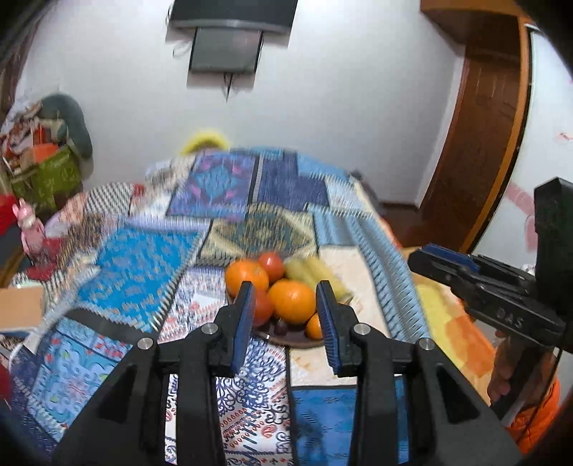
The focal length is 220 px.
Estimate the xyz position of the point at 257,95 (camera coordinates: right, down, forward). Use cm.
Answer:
(-18.4, -84.4, 117.1)

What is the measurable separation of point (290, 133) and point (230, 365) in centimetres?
150.3

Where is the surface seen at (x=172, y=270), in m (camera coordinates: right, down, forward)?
(-0.194, 0.066, 0.333)

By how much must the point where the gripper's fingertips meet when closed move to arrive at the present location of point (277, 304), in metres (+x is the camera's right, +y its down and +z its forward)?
(-0.011, 0.054, 0.131)

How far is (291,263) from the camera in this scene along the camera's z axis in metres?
0.357

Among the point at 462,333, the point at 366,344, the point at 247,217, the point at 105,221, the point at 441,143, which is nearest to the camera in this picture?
the point at 366,344

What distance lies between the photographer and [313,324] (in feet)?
0.852

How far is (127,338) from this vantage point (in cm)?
20.3

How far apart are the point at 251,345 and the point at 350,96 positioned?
5.280ft

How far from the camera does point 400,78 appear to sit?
126.7 cm

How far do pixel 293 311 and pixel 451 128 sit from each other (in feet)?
7.774

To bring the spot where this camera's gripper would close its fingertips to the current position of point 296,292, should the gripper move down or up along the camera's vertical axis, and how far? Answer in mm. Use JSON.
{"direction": "down", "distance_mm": 42}

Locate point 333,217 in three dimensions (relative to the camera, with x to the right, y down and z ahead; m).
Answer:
(0.118, -0.036, 0.554)

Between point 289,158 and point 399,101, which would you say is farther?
point 399,101

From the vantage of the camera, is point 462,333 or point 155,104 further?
point 155,104

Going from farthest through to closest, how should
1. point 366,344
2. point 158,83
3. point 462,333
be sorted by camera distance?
1. point 158,83
2. point 462,333
3. point 366,344

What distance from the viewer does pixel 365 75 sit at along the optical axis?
122.4 centimetres

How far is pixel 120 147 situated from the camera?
3.459 feet

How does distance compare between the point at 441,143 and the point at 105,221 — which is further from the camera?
the point at 441,143

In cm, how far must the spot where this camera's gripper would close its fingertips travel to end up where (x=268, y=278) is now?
18.3

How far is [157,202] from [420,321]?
0.621 metres

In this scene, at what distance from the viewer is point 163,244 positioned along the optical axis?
404 millimetres

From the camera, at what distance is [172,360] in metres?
0.064

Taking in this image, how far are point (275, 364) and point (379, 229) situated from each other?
42.5 cm

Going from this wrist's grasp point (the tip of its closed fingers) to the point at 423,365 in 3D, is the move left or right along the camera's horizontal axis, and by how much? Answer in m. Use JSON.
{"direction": "right", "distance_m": 0.048}

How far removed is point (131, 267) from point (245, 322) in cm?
33.5

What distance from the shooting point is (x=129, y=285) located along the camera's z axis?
0.274 metres
